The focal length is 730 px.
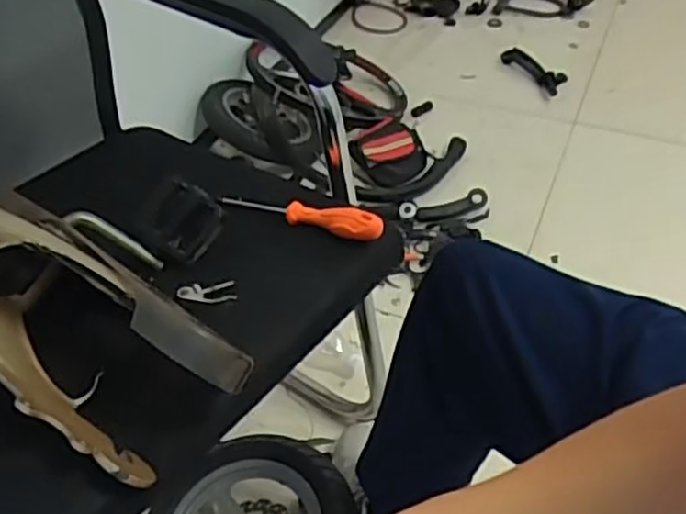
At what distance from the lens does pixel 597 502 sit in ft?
1.089

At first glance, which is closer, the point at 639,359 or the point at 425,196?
the point at 639,359

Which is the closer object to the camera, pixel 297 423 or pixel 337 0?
pixel 297 423

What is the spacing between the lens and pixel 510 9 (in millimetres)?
2272

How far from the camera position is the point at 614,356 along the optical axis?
0.532 meters

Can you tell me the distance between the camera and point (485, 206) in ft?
5.175

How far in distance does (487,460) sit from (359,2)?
1860 millimetres

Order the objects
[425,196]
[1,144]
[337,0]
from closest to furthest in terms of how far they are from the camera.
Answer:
1. [1,144]
2. [425,196]
3. [337,0]

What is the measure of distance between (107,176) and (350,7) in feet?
5.012

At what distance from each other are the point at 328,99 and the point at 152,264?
0.840ft

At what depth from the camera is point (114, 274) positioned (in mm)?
573

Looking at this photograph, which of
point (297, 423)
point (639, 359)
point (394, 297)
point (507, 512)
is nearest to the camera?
point (507, 512)

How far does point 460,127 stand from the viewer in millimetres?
1812

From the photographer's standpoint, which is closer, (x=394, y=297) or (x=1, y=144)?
(x=1, y=144)

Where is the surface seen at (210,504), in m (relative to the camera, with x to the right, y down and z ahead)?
(-0.191, 0.358, 1.058)

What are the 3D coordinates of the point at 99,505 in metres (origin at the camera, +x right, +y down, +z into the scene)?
(-0.190, 0.194, 0.572)

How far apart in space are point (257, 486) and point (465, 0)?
1.848 meters

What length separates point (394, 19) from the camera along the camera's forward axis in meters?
2.277

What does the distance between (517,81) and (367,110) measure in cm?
44.6

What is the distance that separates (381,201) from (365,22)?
92.3 centimetres

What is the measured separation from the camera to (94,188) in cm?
96.8

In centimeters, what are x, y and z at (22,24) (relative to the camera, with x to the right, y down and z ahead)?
(-38.0, -27.6, 86.7)

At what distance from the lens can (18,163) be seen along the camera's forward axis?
936 mm
